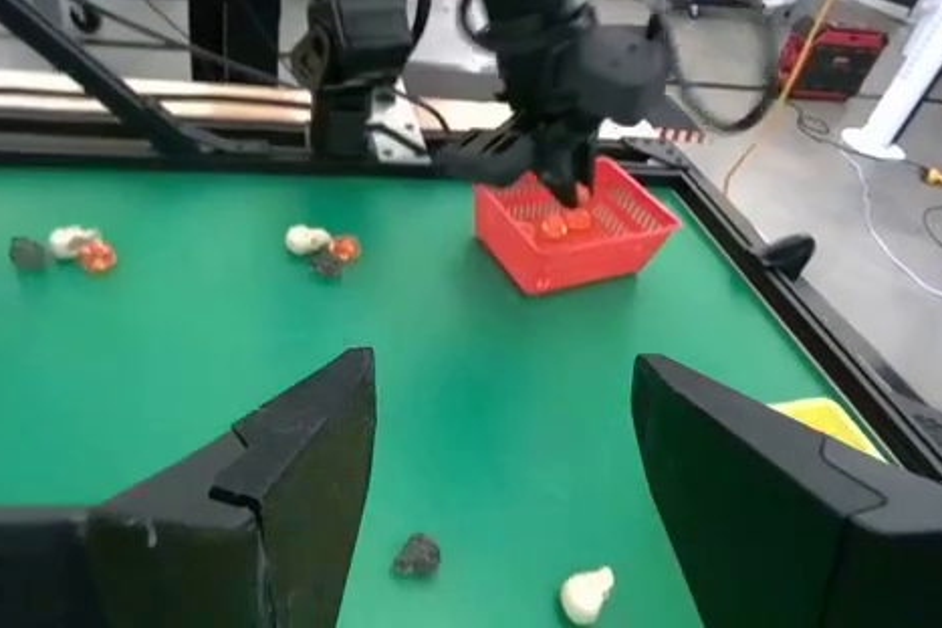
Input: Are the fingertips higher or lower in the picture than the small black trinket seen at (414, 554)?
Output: higher
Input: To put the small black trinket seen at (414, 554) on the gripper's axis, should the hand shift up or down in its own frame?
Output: down
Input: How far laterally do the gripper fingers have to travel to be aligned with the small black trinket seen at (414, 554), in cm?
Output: left: 2.8 centimetres
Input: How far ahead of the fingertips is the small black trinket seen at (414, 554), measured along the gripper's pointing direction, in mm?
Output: 171 millimetres
